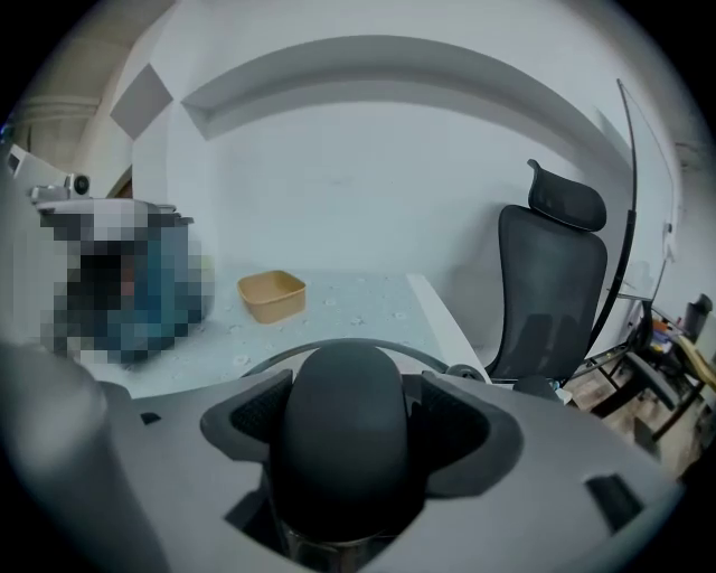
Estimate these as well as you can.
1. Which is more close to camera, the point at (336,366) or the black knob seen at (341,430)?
The black knob seen at (341,430).
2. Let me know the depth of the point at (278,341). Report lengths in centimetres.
24 cm.
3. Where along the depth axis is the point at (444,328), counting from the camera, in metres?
0.27 m.
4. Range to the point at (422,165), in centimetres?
44 cm.
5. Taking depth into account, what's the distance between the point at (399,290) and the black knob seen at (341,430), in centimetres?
36 cm.
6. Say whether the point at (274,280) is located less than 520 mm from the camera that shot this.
Yes.
